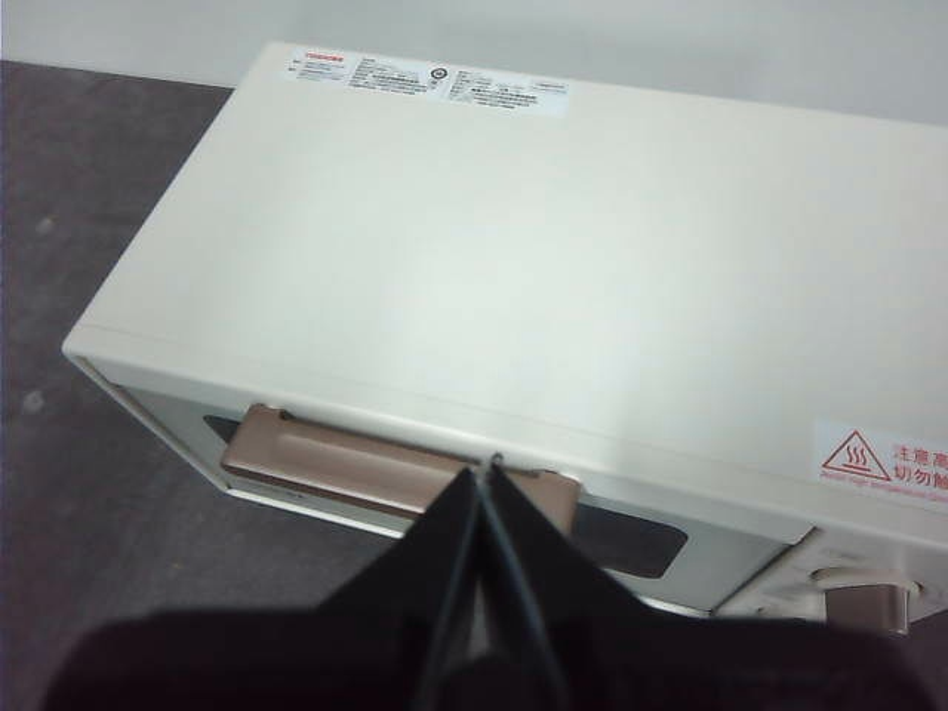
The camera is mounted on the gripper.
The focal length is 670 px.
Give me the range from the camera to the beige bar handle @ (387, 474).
~24.5 centimeters
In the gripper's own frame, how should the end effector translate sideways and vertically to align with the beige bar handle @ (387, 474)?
left by 3.6 centimeters, down by 5.8 centimeters
